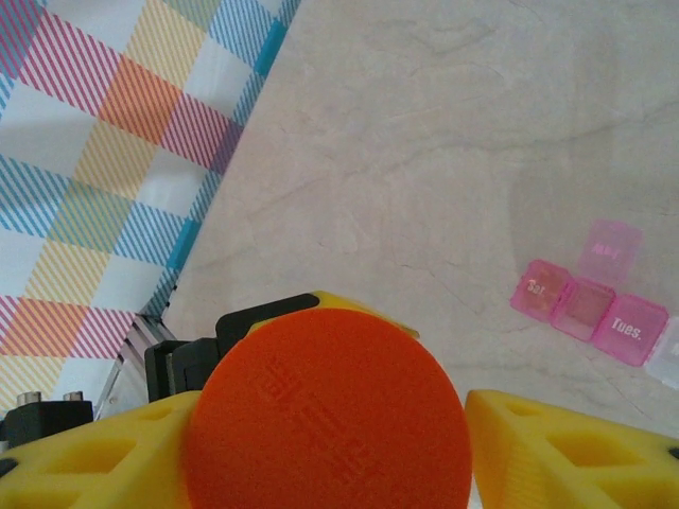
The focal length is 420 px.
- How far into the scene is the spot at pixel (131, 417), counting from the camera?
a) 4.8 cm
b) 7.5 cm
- b) 7.5 cm
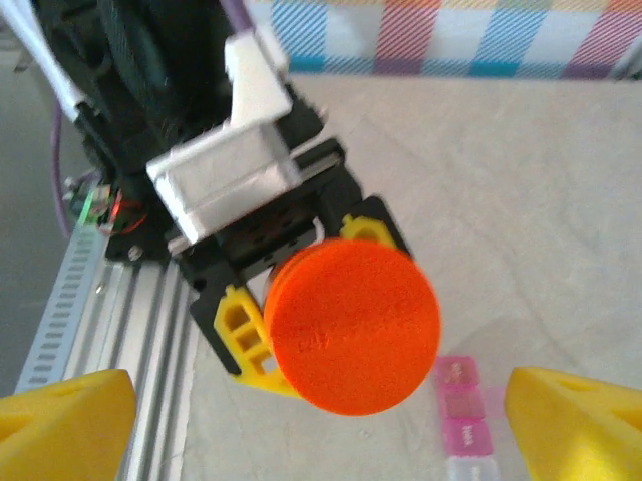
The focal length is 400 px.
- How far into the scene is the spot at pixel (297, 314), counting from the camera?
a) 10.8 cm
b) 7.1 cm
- a) 10.8 cm
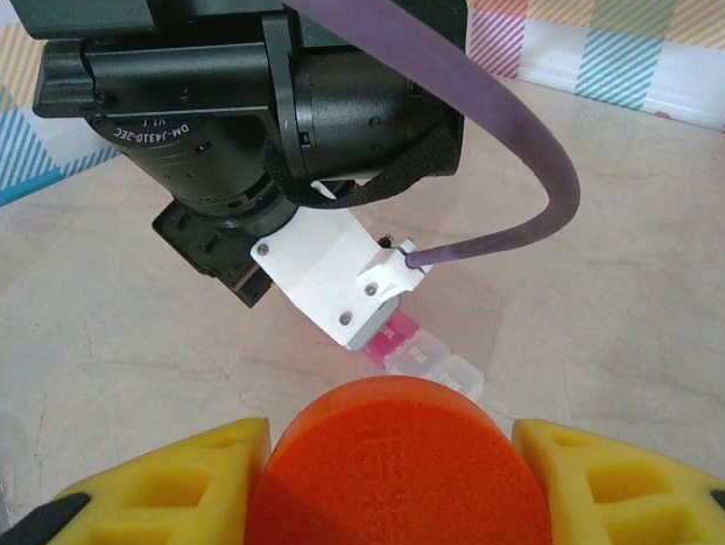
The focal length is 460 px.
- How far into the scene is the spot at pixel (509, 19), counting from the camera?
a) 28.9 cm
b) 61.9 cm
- b) 61.9 cm
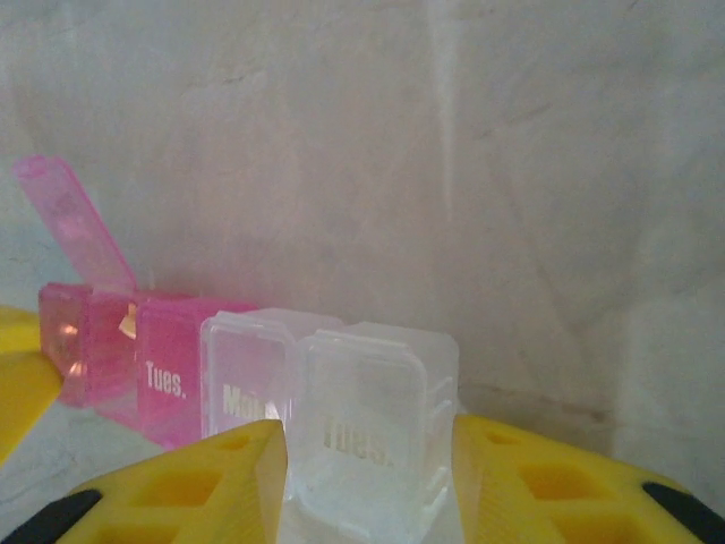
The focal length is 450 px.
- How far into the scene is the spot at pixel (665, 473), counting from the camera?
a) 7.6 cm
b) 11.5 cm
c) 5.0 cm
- a) 7.6 cm
